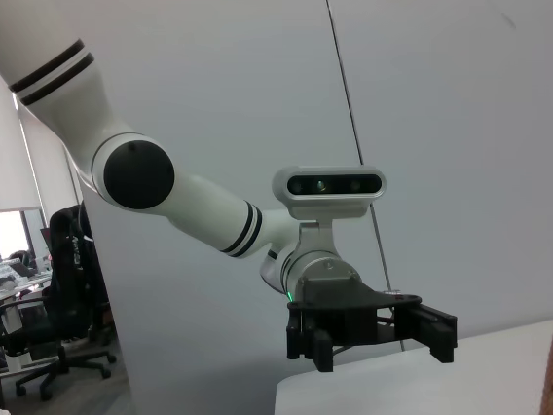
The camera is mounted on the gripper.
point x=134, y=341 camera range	79.8 cm
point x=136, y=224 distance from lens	78.6 cm
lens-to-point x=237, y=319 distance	80.1 cm
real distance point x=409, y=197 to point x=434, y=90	14.7 cm
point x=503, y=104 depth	79.7 cm
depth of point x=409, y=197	80.2 cm
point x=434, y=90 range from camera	79.1 cm
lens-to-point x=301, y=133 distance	78.5 cm
